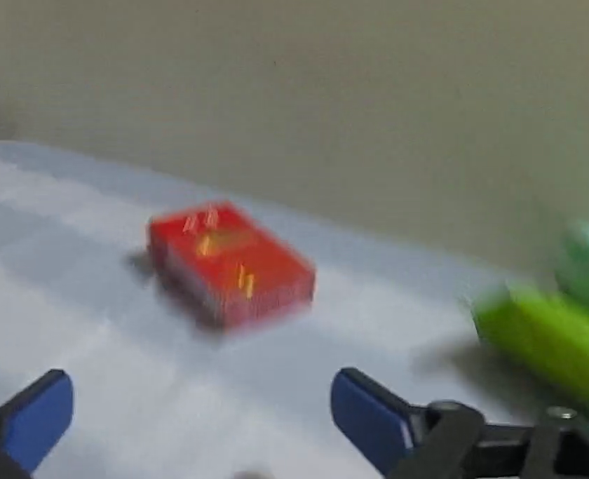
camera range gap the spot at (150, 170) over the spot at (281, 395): 20 centimeters
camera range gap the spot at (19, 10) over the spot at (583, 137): 17 centimeters
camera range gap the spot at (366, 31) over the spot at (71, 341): 5 centimeters
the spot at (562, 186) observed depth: 28 centimeters
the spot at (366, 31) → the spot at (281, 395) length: 22 centimeters
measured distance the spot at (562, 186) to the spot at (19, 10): 49 centimeters
